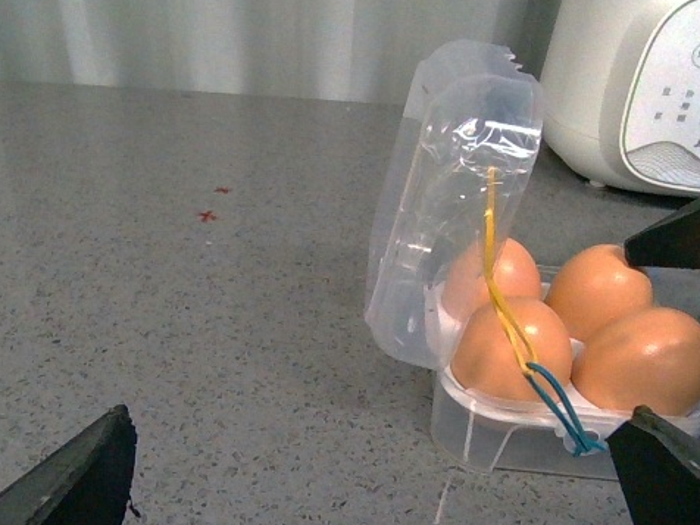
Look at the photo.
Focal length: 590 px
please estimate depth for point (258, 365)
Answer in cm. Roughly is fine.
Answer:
around 27 cm
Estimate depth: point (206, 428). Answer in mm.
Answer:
around 228 mm
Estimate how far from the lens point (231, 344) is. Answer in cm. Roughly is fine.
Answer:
around 28 cm
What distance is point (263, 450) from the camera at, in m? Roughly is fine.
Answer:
around 0.22 m
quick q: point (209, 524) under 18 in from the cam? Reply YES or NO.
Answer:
YES
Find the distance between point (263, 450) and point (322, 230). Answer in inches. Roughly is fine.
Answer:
around 8 in
